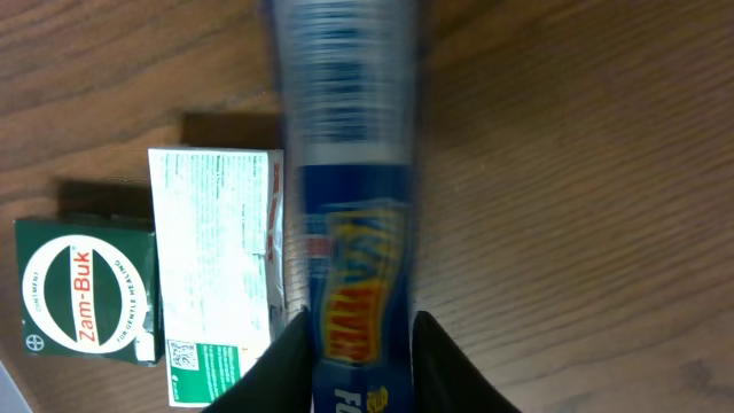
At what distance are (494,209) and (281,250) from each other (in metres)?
0.103

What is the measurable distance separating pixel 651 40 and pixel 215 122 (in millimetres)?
199

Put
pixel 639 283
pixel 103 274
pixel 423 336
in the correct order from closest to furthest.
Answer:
pixel 423 336, pixel 103 274, pixel 639 283

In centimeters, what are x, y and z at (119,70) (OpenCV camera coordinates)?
(-11.2, -6.2, 16.9)

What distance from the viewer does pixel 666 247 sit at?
0.584 feet

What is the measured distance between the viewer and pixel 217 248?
0.507 ft

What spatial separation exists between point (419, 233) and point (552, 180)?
0.219 feet

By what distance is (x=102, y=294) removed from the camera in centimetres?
16.2

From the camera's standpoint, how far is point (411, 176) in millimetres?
175

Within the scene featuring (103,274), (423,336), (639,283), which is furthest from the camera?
(639,283)

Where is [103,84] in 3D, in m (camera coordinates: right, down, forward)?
(-0.120, -0.056, 0.171)

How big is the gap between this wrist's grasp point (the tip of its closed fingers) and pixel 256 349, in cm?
8.7

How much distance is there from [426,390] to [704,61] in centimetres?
19.2

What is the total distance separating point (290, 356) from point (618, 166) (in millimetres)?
172

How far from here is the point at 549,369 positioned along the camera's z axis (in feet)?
0.625

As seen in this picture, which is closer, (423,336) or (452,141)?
(423,336)

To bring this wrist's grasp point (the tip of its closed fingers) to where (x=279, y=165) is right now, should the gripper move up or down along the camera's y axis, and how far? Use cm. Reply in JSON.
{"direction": "up", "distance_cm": 5.2}

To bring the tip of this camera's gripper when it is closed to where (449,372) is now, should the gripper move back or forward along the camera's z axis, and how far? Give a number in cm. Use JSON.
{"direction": "back", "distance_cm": 2.8}

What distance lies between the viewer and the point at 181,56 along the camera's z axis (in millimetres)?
167

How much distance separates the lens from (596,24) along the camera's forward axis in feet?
0.529

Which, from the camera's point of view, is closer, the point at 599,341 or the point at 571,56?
the point at 571,56

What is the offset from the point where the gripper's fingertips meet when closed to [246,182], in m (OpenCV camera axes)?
(-0.047, -0.044, 0.055)

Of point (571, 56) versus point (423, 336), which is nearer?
point (423, 336)

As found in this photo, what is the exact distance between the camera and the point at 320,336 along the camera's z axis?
0.267ft

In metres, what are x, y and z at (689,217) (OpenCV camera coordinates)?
(0.155, 0.006, 0.175)

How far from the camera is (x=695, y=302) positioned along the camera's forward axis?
18.2 cm

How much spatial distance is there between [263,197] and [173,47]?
0.083 metres
